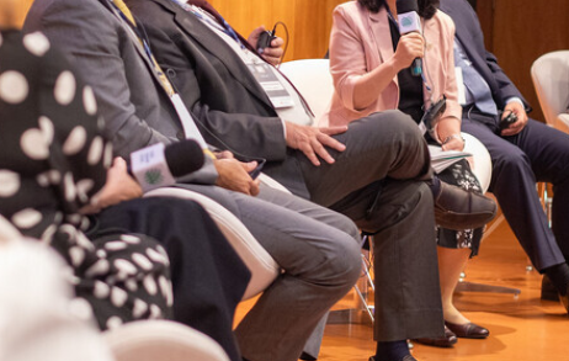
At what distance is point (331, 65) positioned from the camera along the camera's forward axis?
4554mm

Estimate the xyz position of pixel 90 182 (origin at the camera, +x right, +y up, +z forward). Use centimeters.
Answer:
(-32, 0, 213)

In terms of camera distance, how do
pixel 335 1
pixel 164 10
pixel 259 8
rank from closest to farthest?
pixel 164 10, pixel 259 8, pixel 335 1

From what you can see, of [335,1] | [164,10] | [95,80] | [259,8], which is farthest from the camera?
[335,1]

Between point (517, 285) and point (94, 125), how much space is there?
158 inches

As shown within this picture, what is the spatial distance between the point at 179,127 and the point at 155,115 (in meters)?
0.11

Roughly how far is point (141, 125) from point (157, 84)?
25 cm

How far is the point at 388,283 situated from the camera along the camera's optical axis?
380 cm

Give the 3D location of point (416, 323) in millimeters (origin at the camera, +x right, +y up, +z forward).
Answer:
(380, -412, 3798)

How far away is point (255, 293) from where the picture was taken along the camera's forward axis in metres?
3.05

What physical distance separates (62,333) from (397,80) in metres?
3.67

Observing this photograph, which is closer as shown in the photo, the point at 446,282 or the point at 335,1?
the point at 446,282

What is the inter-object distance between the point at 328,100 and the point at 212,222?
220 cm

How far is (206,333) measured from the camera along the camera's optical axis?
242 centimetres

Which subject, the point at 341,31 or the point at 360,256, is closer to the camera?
the point at 360,256

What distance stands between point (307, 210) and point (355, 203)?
534 millimetres

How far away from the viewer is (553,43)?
10010mm

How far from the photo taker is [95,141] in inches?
81.8

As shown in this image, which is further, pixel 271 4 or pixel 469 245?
pixel 271 4

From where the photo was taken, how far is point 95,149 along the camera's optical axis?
2.09 meters

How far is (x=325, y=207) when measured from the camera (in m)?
3.58

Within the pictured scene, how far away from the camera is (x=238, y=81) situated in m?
3.60

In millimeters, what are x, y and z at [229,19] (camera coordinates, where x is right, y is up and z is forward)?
(-249, 735, 5879)
